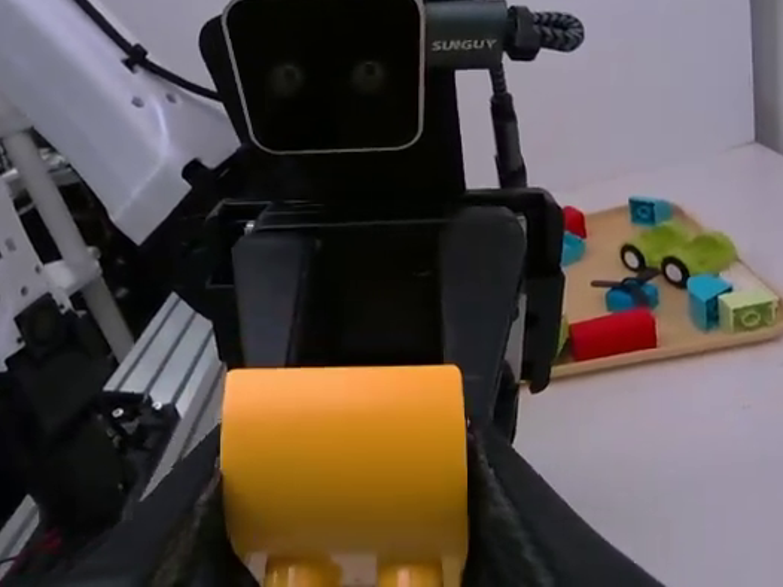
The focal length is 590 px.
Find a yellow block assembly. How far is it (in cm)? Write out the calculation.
Pixel: (346, 459)
Edge pixels: (224, 476), (466, 476)
Size in the image = 466 - 224 = 242 px
Actual size ≈ 3.2 cm
Depth = focal length × actual size / size in the image = 590 × 3.2 / 242 = 7.8 cm
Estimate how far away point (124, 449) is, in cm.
48.1
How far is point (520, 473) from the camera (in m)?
0.072
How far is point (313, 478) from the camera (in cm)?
7.7
